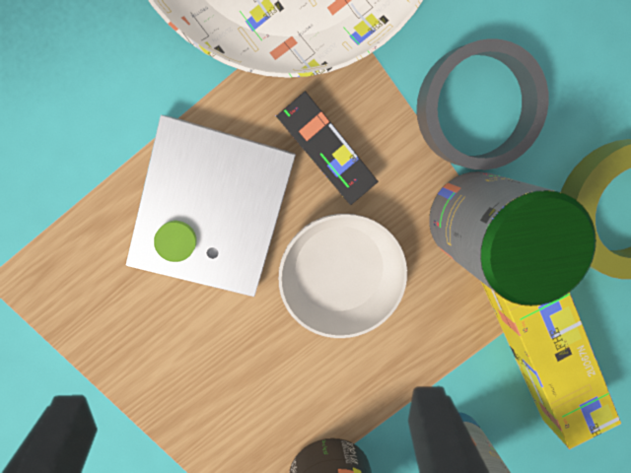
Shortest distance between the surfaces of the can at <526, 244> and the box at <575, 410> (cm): 0.9
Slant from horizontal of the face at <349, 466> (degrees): 90
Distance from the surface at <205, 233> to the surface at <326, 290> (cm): 10.8
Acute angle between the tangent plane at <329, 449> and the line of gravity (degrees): 0
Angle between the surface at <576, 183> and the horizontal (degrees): 90
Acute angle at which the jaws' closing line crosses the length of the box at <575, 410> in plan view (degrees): 63
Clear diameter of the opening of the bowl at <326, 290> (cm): 9.5
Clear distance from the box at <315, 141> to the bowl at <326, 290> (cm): 0.6
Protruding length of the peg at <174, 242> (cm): 0.8
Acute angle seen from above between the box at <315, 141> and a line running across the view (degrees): 50
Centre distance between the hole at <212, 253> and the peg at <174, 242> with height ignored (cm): 2.8
